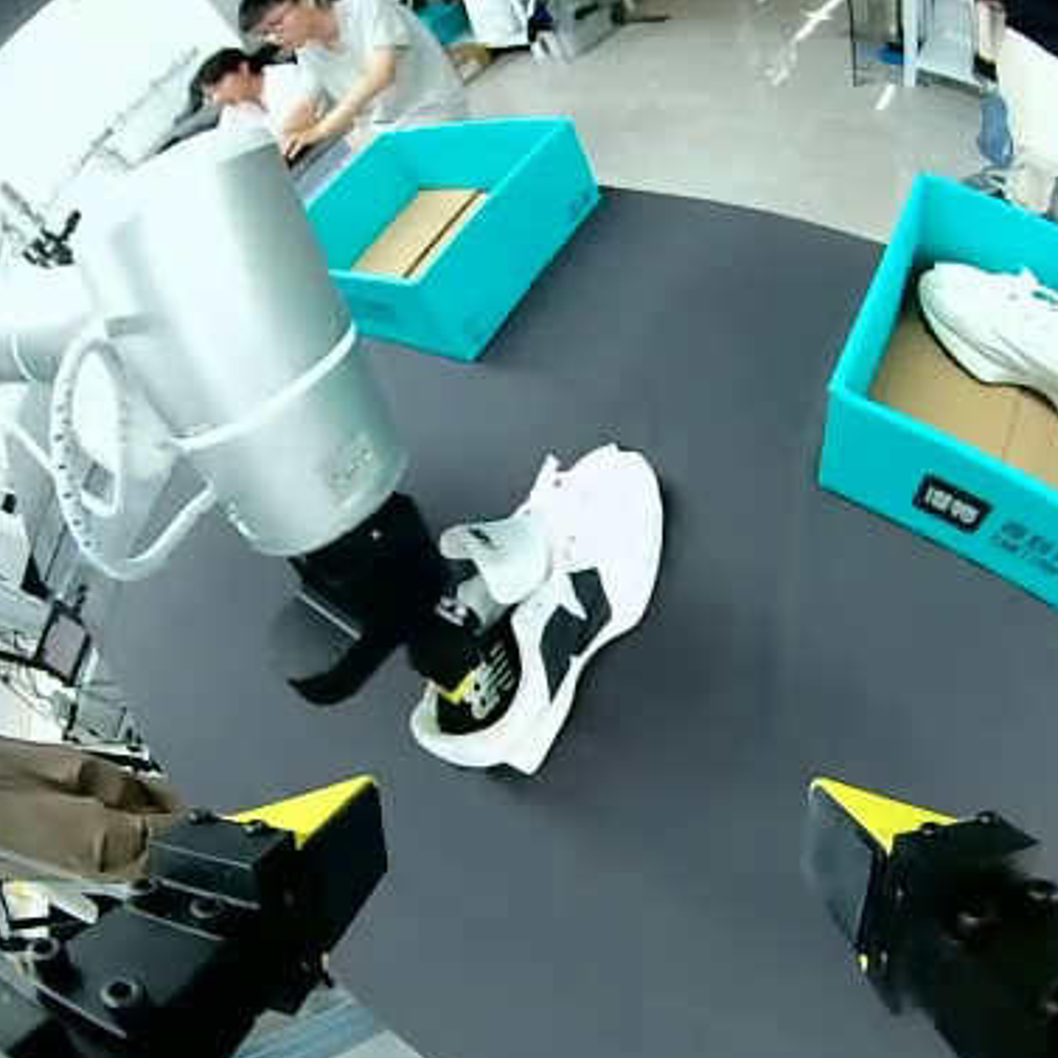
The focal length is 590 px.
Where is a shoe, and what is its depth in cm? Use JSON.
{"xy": [599, 514], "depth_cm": 47.1}
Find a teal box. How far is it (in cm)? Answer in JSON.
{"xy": [526, 164], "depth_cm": 52.9}
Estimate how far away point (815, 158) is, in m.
1.60
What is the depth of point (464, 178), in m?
0.73
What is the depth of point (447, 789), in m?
0.49
